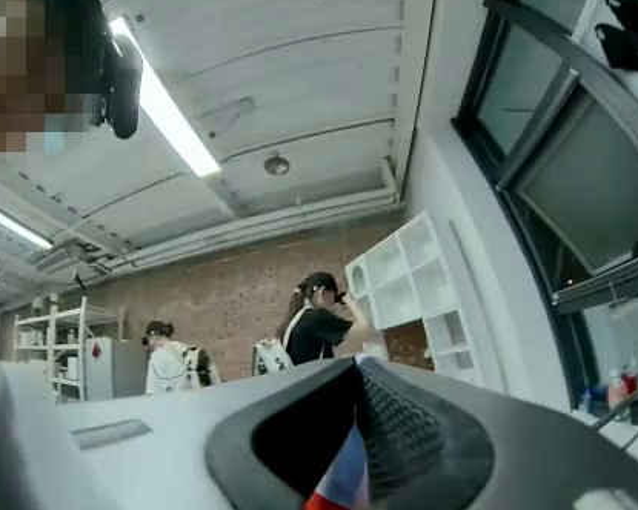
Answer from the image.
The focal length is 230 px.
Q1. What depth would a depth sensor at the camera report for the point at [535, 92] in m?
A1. Its depth is about 0.77 m.

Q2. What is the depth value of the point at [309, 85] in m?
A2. Approximately 1.45 m.

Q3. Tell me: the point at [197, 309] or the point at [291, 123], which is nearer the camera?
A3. The closer one is the point at [291, 123].

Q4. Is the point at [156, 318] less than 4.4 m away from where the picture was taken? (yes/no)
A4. Yes.

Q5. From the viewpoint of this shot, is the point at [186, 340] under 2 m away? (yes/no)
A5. No.

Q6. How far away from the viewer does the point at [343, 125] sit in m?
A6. About 1.82 m.

